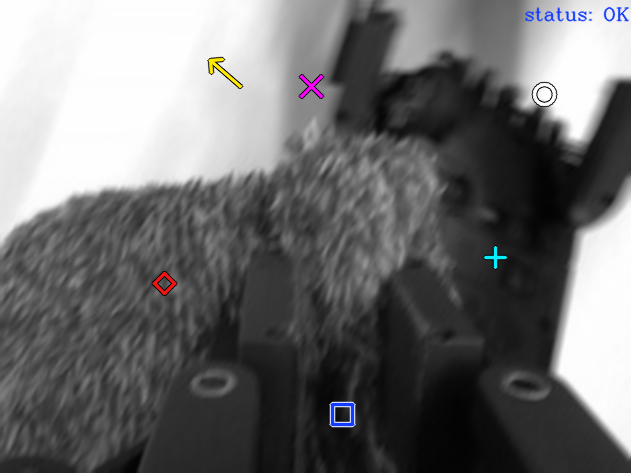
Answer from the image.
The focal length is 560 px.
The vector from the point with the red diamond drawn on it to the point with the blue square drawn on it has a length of 3.8 centimeters.
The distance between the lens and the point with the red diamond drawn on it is 9.7 centimeters.
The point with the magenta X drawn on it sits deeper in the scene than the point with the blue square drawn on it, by 11.4 centimeters.
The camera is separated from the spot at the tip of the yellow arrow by 19.7 centimeters.
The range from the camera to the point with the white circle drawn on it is 22.2 centimeters.
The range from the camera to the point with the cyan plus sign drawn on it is 14.4 centimeters.
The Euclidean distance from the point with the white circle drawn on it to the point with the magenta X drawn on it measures 9.2 centimeters.
